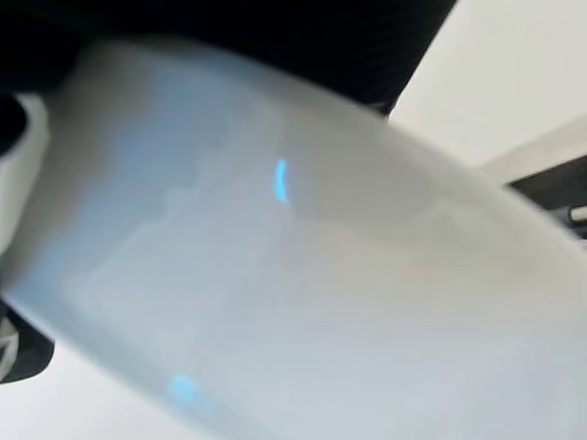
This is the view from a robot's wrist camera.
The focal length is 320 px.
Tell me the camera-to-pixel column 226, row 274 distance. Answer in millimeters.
Approx. 78 mm.
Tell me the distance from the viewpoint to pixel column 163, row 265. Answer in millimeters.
Approx. 76 mm.
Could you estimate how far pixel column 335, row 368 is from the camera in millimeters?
Approx. 87 mm.
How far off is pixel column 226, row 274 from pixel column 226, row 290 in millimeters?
Approx. 5 mm.
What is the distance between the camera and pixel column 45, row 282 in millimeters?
Approx. 78 mm.
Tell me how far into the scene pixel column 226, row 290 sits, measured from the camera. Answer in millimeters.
Approx. 80 mm.
